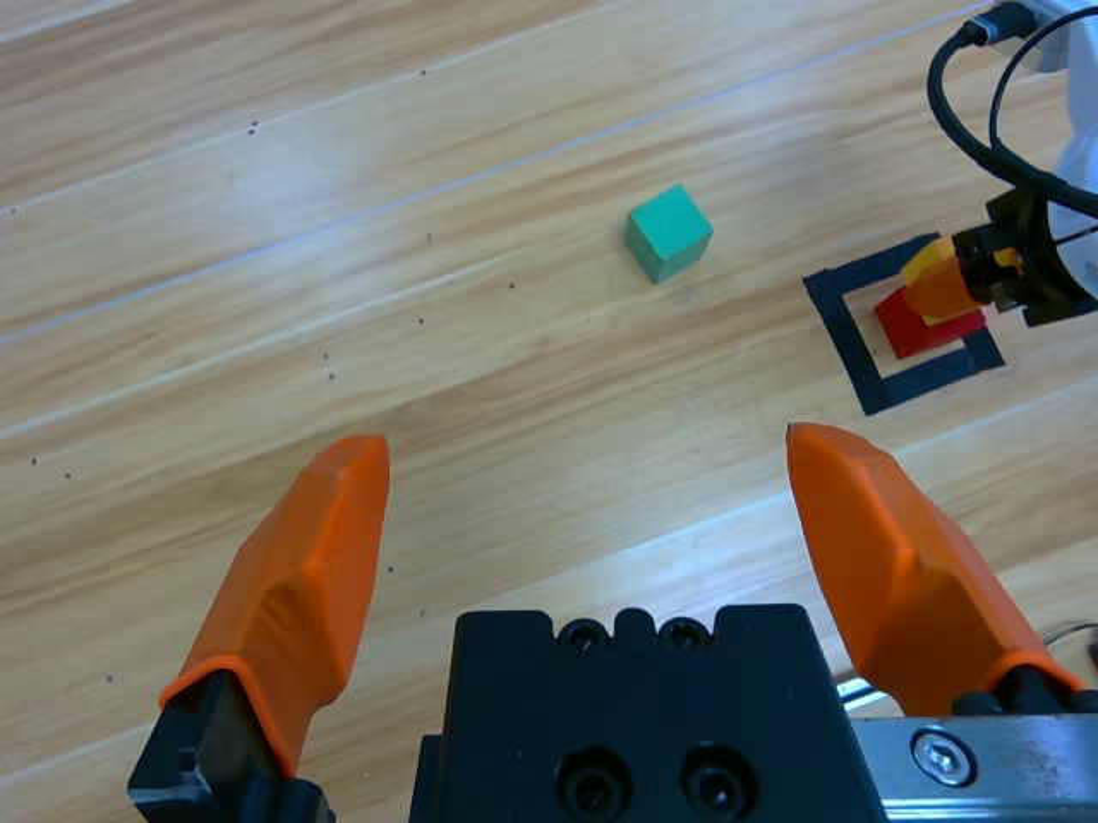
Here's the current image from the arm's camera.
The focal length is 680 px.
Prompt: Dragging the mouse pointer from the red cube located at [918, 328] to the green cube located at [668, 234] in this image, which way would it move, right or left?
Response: left

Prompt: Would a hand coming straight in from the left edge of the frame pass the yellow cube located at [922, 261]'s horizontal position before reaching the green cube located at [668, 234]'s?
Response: no

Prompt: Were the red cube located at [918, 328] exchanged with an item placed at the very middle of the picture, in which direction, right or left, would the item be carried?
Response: right

